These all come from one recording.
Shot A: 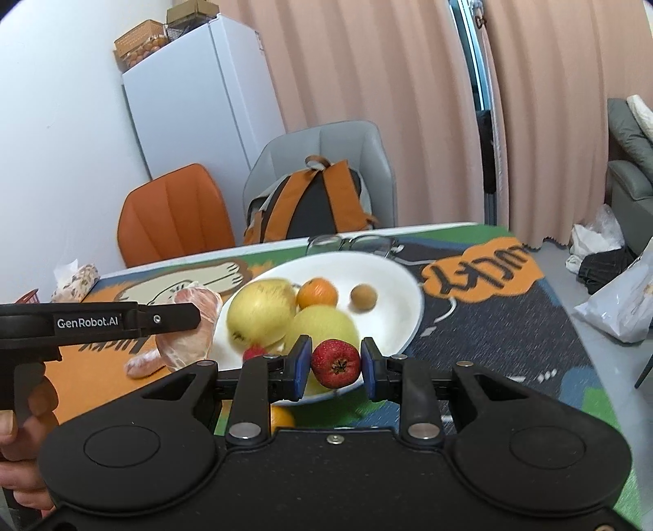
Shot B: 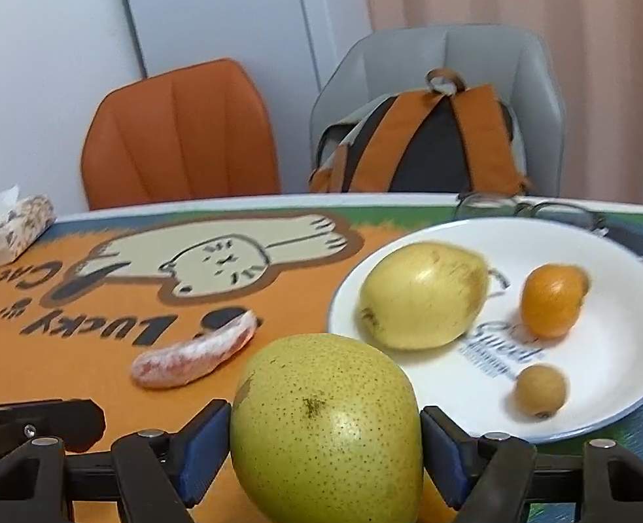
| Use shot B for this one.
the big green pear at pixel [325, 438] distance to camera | 4.3 inches |
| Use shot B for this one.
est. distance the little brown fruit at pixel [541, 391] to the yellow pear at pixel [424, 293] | 3.2 inches |
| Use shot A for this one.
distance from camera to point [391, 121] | 52.6 inches |
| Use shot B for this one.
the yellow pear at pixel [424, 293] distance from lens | 10.1 inches |
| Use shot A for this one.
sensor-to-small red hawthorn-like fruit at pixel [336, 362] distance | 4.7 inches |
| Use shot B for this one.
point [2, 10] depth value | 31.6 inches |
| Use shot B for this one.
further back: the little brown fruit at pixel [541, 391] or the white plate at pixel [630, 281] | the white plate |
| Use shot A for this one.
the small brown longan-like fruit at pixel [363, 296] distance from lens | 11.8 inches |
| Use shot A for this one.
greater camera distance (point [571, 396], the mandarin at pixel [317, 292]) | the mandarin at pixel [317, 292] |
